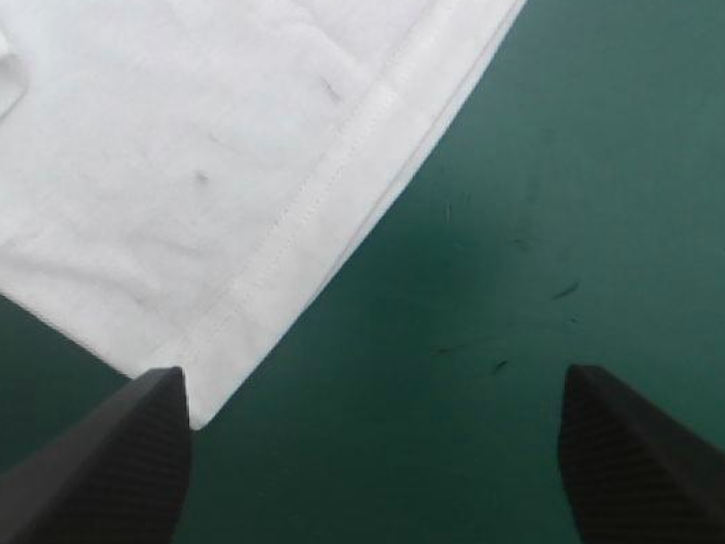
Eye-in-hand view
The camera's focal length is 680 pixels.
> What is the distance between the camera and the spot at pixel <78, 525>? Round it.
Around 8 cm.
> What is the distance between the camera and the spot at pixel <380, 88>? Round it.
Around 21 cm.
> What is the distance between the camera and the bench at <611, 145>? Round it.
Around 21 cm.
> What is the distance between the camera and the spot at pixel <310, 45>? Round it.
Around 20 cm.
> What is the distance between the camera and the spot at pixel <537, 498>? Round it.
Around 23 cm.
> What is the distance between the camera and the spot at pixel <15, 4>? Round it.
Around 20 cm.
